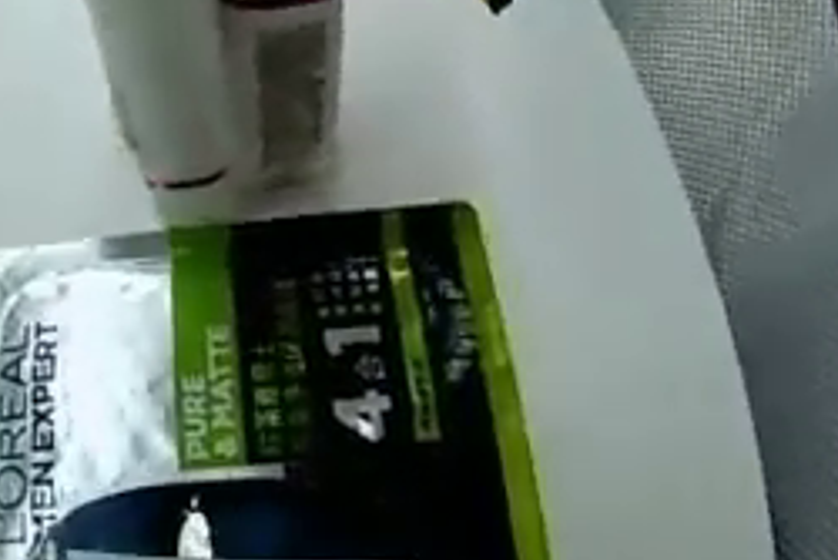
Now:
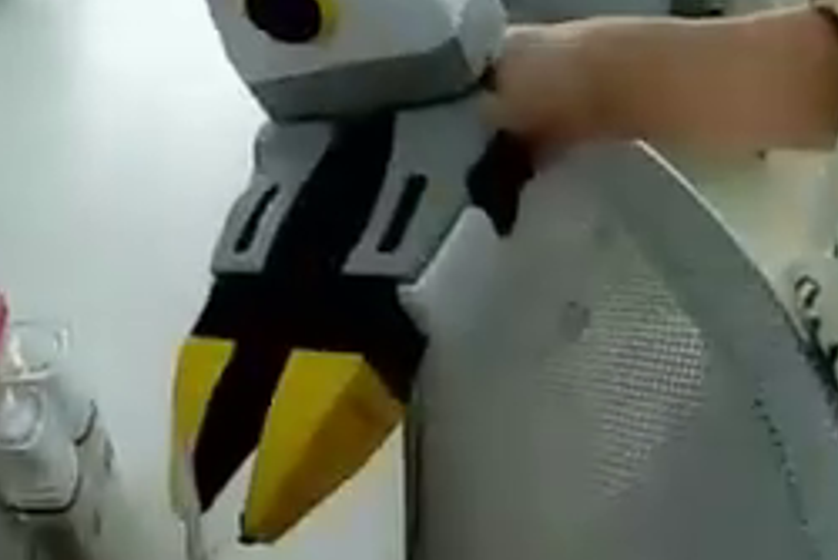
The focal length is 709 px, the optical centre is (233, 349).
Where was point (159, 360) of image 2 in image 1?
out of view
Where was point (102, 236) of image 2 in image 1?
out of view
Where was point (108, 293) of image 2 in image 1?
out of view
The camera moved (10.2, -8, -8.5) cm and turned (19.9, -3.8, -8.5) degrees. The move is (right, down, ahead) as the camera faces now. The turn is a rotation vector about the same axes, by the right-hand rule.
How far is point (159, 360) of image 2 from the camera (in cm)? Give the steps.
In image 1: out of view, so can't triangulate
Depth by eye ≈ 40.2 cm
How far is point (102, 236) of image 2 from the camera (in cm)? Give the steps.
In image 1: out of view, so can't triangulate
Depth by eye ≈ 48.6 cm
